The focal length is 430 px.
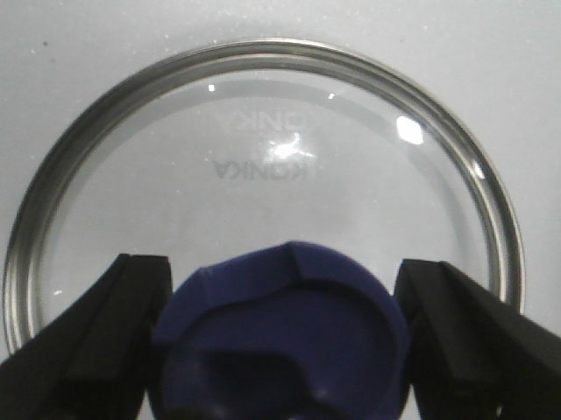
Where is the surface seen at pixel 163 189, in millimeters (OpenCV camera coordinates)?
(-43, 0, 156)

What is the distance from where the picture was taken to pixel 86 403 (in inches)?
2.83

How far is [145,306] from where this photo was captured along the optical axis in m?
0.088

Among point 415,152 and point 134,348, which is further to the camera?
point 415,152

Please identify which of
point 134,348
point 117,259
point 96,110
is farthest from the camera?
point 96,110

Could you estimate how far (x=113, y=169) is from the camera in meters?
0.153

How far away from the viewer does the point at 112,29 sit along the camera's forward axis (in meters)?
0.150

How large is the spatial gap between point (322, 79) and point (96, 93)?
0.262ft

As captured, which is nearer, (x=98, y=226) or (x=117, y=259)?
(x=117, y=259)

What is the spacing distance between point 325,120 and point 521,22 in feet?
0.276

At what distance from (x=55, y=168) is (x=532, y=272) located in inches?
7.23

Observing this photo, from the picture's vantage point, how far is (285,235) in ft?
0.533

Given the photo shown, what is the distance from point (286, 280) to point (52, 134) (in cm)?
10.8

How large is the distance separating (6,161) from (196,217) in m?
0.066

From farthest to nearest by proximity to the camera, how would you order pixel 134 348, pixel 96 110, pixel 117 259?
pixel 96 110
pixel 117 259
pixel 134 348

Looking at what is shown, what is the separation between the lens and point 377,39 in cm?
16.0

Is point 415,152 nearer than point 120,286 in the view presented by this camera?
No

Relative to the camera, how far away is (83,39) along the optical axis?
14.9 cm

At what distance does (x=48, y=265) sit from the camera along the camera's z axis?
0.154 m

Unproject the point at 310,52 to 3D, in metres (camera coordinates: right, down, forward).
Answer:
(0.011, -0.049, 0.153)

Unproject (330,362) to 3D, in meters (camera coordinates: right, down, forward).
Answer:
(0.010, 0.034, 0.084)

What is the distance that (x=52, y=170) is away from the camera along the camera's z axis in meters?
0.149
